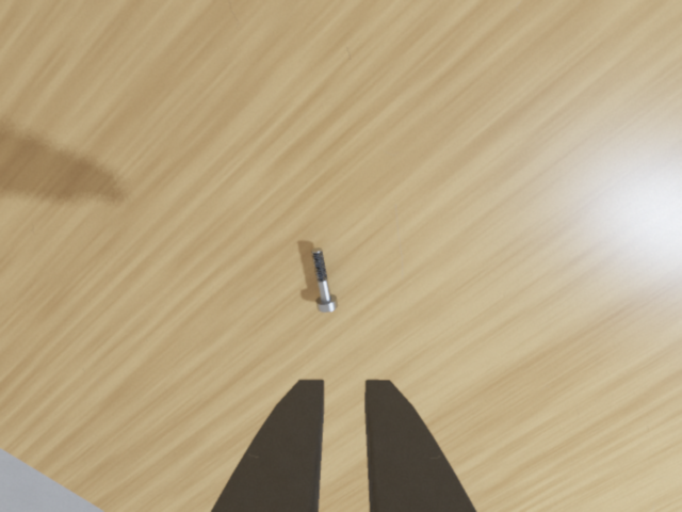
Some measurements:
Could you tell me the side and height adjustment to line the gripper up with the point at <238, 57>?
It needs 4.7 centimeters to the left and 9.3 centimeters up.
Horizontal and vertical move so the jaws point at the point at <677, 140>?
Correction is 15.6 centimeters to the right and 5.7 centimeters up.
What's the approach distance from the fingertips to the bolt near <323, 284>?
Roughly 9.4 centimeters.
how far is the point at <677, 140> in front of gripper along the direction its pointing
About 10.8 centimeters along the axis.
